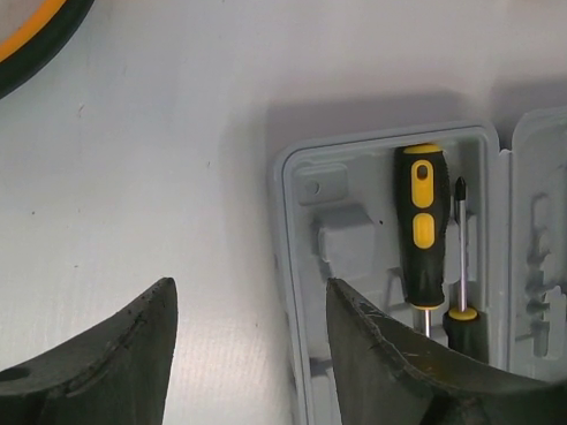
### The pliers right of the gripper?
No.

### What direction, left or right, puts the gripper in line with the tool case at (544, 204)? Reply in plain English.
Pretty sure it's right.

### Check the distance from my fingertips to the screwdriver at (421, 169). Answer in inches. Round it. Reply in plain English.
Looks like 5 inches.

### How far ahead, along the approach direction, is the pliers from the gripper fingers? Answer in inches. Round it. Reply in plain English.
That'd be 3 inches.

### From the tips of the fingers, how far forward along the approach axis is the tool case? Answer in inches. Round it. Reply in plain English.
Estimated 4 inches.

